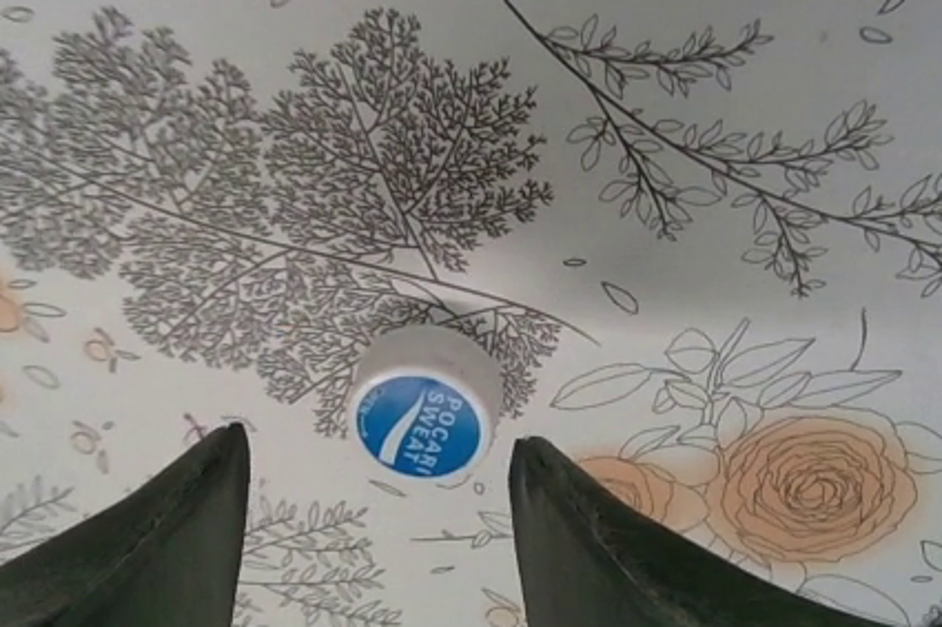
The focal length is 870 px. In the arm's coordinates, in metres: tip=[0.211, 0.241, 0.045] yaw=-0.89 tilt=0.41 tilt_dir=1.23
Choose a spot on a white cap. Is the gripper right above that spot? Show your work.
White cap: at (426, 404)
Going straight down, the gripper lands at: (402, 388)
Gap right in the picture ≈ 0.005 m
Gap up in the picture ≈ -0.004 m
Picture right, in the arm's axes = (cos(yaw), sin(yaw)) = (cos(-0.89), sin(-0.89)) = (0.629, -0.777)
Picture up, in the arm's axes = (-sin(yaw), cos(yaw)) = (0.777, 0.629)
Move = gap right × picture right + gap up × picture up = 0.005 × (0.629, -0.777) + (-0.004) × (0.777, 0.629) = (0.000, -0.006) m
Target = tip + move = (0.211, 0.241) + (0.000, -0.006) = (0.211, 0.235) m
Length of the move = √(0.000² + (-0.006)²) = 0.006 m
Lined up (within 0.02 m)? 0.006 < 0.02, so yes
